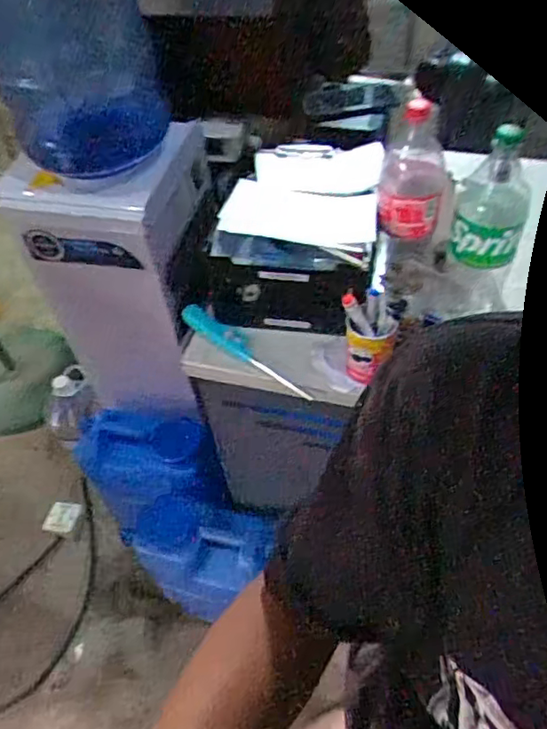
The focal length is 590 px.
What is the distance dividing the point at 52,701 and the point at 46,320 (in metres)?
1.229

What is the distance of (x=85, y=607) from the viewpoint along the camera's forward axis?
1648 millimetres

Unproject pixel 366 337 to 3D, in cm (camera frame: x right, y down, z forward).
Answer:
(12.5, -3.6, 79.5)

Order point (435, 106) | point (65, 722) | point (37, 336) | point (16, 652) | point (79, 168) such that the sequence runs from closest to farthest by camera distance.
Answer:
point (435, 106)
point (79, 168)
point (65, 722)
point (16, 652)
point (37, 336)

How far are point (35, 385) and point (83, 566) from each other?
0.731 m

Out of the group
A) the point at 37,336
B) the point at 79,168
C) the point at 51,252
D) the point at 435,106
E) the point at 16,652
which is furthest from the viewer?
the point at 37,336

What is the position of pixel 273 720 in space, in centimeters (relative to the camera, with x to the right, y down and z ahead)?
(0.0, 25.1, 41.6)

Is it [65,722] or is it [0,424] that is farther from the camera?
[0,424]

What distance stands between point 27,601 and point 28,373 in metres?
0.828

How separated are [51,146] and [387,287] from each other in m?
0.626

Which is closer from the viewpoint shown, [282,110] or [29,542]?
[282,110]

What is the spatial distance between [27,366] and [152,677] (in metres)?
1.189

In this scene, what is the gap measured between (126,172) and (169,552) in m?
0.770

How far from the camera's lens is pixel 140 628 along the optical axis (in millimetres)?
1624

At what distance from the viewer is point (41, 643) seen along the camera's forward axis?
1.656m

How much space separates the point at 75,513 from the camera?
1.827m

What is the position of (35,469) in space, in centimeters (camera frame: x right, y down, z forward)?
(-79.2, 34.8, 196.0)

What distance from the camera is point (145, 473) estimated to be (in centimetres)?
144.3

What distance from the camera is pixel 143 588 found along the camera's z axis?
167.7cm

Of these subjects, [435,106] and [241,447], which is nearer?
[435,106]

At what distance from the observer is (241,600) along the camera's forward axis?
44.1cm

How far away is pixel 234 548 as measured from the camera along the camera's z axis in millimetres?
1255

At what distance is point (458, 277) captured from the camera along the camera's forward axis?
0.949m
